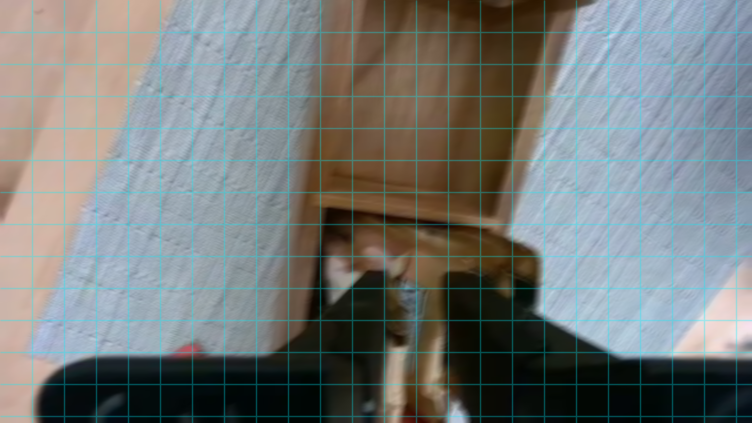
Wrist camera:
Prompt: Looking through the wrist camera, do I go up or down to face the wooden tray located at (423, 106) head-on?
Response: up

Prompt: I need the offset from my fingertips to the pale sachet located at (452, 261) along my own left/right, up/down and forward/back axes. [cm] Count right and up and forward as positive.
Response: [+1.2, +0.2, +0.7]

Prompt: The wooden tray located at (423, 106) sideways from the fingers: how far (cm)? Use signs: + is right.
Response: +0.9

